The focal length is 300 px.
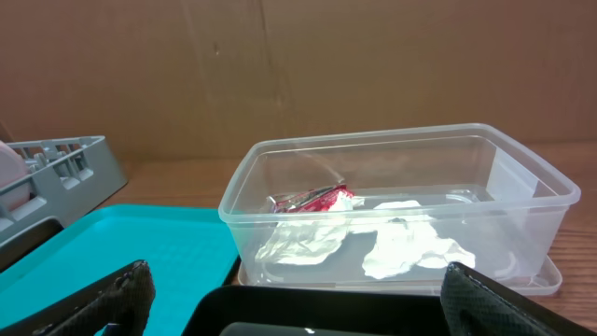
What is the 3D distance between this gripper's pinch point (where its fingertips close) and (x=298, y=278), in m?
0.245

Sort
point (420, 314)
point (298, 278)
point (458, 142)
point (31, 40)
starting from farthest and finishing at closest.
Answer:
point (31, 40)
point (458, 142)
point (298, 278)
point (420, 314)

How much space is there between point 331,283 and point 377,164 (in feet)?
0.628

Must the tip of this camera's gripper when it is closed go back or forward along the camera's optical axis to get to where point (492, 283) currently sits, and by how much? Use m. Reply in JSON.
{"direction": "back", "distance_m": 0.019}

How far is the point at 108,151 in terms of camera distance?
59.4 centimetres

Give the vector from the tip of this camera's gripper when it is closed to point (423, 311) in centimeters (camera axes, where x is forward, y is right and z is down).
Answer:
(15.4, 10.6, 8.5)

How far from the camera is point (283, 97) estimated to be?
60.4cm

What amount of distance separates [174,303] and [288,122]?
1.314 feet

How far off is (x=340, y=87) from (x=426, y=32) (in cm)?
17.1

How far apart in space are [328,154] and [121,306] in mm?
372

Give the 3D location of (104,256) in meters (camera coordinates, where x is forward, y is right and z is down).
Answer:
(0.419, -0.268, 0.125)

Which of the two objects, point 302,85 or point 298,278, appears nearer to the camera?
point 298,278

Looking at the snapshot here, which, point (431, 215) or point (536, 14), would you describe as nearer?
point (431, 215)

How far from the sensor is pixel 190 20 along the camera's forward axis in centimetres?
56.5

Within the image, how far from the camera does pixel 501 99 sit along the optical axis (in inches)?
21.05

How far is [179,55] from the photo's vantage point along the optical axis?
60.1 cm

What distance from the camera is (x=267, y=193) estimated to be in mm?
453

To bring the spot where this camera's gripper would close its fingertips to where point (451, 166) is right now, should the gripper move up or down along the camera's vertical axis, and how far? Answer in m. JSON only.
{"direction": "up", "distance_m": 0.035}

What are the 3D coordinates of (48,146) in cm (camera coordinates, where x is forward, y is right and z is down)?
(63.6, -52.6, -4.4)

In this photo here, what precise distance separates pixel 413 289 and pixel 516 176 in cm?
17.0

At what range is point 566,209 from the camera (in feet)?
0.808

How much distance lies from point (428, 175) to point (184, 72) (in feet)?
1.641

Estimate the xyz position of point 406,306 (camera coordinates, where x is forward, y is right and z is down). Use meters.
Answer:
(0.251, 0.092, 0.117)

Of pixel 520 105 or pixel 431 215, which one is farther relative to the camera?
pixel 520 105

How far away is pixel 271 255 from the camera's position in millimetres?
313

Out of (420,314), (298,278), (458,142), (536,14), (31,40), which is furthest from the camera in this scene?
(31,40)

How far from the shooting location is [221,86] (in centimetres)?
61.5
